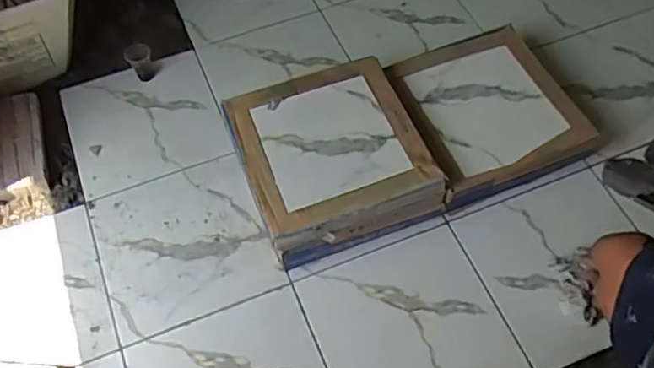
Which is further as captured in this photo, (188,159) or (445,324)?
(188,159)

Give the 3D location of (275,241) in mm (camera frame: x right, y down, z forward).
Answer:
(-111, 125, 1335)

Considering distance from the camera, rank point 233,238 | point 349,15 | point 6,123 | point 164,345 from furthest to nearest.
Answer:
point 349,15, point 6,123, point 233,238, point 164,345

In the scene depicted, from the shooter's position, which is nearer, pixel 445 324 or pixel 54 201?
pixel 445 324

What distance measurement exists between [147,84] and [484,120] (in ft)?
3.126

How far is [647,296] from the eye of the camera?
1102mm

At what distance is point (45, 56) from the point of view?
1.681m

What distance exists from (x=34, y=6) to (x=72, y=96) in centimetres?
29.0

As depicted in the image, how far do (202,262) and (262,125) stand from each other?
359 mm

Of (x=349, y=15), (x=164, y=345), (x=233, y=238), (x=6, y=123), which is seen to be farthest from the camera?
(x=349, y=15)

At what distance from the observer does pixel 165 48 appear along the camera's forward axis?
2041mm

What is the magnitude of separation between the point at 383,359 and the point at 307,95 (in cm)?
64.9

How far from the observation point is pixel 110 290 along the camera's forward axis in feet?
4.717

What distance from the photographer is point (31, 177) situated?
157.9 centimetres

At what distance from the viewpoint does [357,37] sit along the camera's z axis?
1.886 m

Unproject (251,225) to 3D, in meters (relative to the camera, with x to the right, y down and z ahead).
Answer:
(-0.184, 0.102, 1.512)

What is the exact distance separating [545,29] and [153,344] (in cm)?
143.3

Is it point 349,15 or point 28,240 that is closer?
point 28,240

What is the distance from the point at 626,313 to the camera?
3.695ft

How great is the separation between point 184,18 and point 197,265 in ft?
2.883

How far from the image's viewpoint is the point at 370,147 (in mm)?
1448

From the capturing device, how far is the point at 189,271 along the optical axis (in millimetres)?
1459

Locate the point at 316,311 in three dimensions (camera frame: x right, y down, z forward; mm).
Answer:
(-23, 286, 1393)
